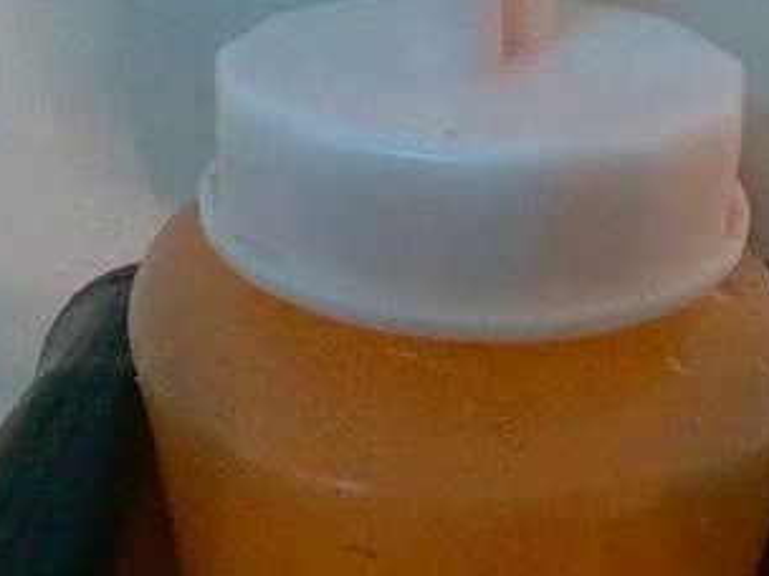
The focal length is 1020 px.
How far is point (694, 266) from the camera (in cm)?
6.6
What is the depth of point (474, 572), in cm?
6.0
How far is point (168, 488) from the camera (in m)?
0.068
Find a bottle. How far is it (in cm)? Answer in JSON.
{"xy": [474, 370], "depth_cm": 6.2}
